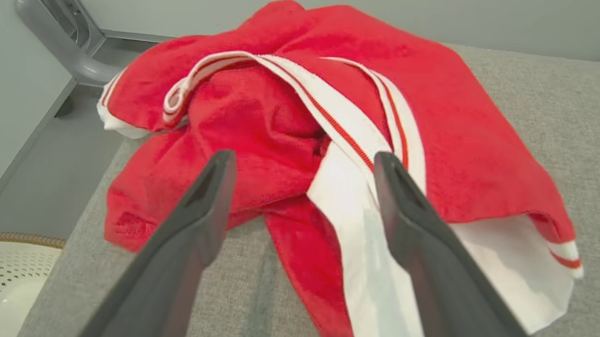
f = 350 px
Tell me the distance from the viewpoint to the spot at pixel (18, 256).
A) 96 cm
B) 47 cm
B) 47 cm
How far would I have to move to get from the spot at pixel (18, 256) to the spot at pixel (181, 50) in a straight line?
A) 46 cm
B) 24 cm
A) 46 cm
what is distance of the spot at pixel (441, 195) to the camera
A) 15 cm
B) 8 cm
A) 15 cm
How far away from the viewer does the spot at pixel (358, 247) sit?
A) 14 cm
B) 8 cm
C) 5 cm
A) 14 cm
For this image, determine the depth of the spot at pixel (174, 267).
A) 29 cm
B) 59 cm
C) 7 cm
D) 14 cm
C) 7 cm
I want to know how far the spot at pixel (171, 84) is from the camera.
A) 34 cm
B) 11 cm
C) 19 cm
C) 19 cm
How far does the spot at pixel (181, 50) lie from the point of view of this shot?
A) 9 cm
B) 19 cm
B) 19 cm
